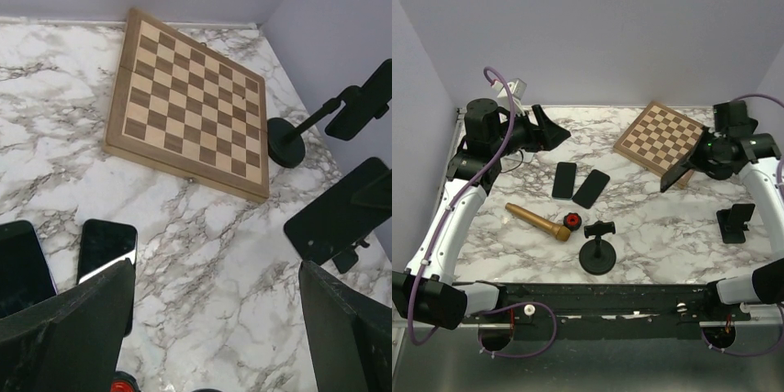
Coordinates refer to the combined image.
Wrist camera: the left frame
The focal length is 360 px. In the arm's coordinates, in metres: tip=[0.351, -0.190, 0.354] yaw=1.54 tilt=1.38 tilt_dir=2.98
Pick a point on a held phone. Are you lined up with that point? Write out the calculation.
Held phone: pixel (339, 220)
Going straight down, the gripper lands at: (60, 354)
Error right in the picture ~ 0.244 m
Error up in the picture ~ 0.145 m
Picture right, in the arm's axes = (cos(yaw), sin(yaw)) = (cos(1.54), sin(1.54)) = (0.031, 1.000)
Picture up, in the arm's axes = (-sin(yaw), cos(yaw)) = (-1.000, 0.031)
Move = error right * picture right + error up * picture up = 0.244 * (0.031, 1.000) + 0.145 * (-1.000, 0.031) = (-0.137, 0.248) m
Target = tip + move = (0.351, -0.190) + (-0.137, 0.248) = (0.214, 0.058) m
Length of the move = sqrt((-0.137)**2 + 0.248**2) = 0.283 m
Lined up (within 0.02 m)? 0.283 >= 0.02, so no
